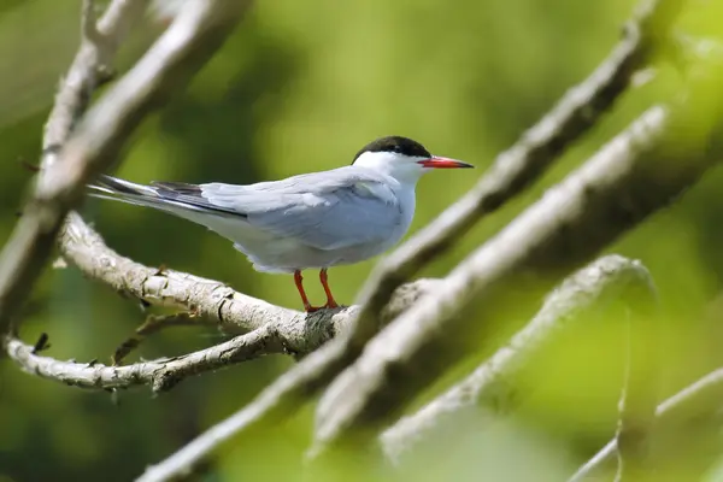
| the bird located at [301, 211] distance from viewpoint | 1.23 meters |
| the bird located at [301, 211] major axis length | 0.32 meters |
